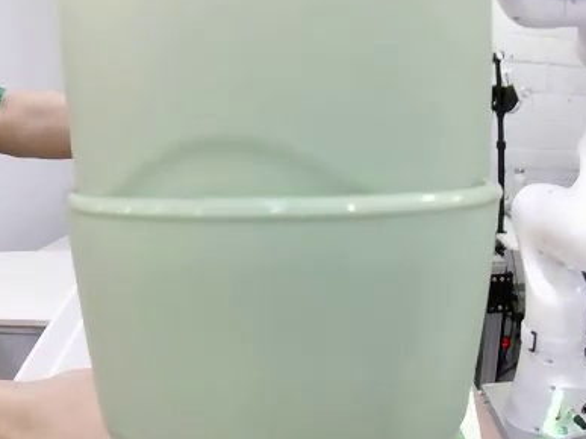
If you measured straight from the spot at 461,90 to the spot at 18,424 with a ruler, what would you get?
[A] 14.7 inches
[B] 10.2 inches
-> [B] 10.2 inches
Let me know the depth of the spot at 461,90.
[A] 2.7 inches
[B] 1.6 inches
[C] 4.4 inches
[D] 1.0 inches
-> [A] 2.7 inches
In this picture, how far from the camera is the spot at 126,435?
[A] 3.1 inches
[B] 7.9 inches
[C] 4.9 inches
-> [A] 3.1 inches
